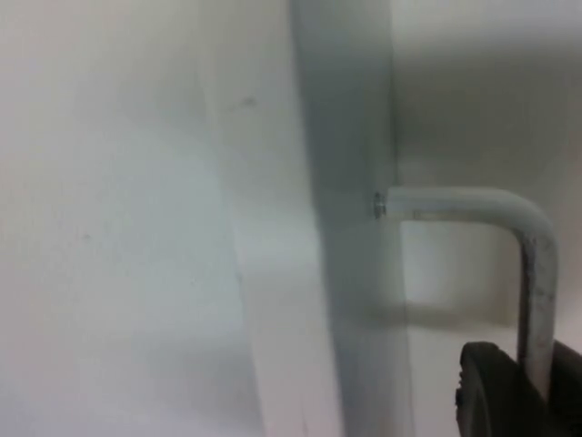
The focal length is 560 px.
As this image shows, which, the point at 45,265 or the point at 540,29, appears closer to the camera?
the point at 540,29

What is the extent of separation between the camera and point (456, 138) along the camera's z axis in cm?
12.2

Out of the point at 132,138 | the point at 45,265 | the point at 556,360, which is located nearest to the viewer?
the point at 556,360

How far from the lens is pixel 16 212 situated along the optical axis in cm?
18.4

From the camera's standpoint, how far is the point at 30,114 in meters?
0.17

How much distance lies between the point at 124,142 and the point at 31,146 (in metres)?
0.04

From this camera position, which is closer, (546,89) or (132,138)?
(546,89)

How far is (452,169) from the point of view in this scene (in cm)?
12.5

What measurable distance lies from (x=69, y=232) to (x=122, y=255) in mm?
20

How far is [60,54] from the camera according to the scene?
15.5cm

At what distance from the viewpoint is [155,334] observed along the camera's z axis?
0.18m

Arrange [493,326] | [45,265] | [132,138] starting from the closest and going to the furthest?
[493,326] → [132,138] → [45,265]

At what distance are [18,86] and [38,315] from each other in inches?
3.09

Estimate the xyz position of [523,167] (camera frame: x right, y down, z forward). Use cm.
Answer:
(4.8, -1.3, 11.9)

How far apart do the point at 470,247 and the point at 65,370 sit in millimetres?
148

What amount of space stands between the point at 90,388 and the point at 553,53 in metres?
0.18

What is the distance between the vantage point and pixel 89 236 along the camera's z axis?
0.17m

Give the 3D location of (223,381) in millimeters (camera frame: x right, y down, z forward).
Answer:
(-22, 47, 170)

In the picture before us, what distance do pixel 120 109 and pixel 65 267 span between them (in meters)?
0.06

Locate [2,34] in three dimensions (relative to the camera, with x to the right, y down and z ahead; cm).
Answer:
(-8.4, -5.6, 16.1)

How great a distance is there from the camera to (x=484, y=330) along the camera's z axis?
13.5 centimetres

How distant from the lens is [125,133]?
0.16 meters

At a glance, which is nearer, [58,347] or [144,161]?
[144,161]
